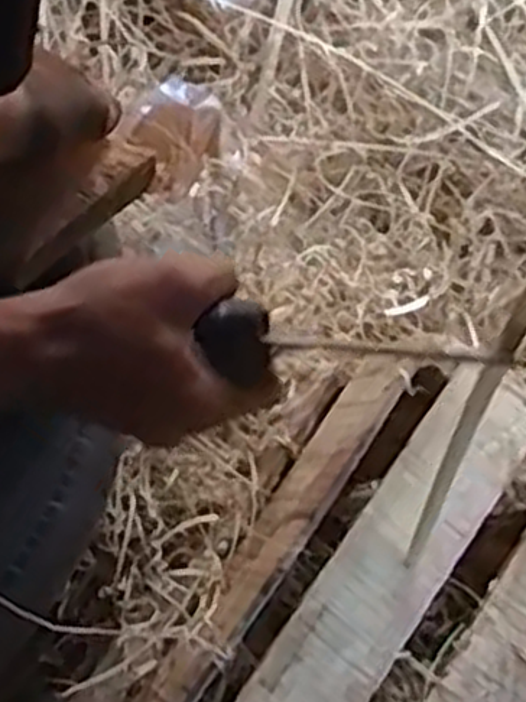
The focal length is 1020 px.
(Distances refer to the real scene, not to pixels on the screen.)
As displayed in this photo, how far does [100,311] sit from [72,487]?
0.274 m

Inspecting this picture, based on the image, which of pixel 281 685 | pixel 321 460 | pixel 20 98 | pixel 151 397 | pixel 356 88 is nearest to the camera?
pixel 151 397

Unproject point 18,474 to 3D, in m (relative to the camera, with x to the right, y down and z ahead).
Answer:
(-0.156, 0.079, 0.638)

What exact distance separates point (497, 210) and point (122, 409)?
76.0 centimetres

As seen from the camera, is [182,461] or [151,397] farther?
[182,461]

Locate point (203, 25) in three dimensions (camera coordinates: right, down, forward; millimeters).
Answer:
(-68, -361, 1142)

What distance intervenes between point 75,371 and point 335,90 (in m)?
0.799

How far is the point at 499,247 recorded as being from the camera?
3.591 ft

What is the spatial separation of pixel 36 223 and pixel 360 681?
376 millimetres

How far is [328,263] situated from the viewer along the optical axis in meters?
1.021

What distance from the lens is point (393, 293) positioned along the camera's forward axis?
1021 mm

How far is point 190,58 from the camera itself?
3.735 ft

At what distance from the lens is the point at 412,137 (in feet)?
3.716

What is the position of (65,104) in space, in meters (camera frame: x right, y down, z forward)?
(-0.124, -0.155, 0.637)

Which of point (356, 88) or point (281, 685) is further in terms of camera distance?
point (356, 88)

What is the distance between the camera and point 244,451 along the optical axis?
2.828ft

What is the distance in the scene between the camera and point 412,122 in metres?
1.135

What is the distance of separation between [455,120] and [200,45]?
290 mm

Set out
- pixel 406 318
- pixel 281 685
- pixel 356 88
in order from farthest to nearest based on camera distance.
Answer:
pixel 356 88 → pixel 406 318 → pixel 281 685

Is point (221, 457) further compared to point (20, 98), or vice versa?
point (221, 457)

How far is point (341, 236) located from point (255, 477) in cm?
33.5

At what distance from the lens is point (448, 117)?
1131mm

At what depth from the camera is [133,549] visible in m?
0.826
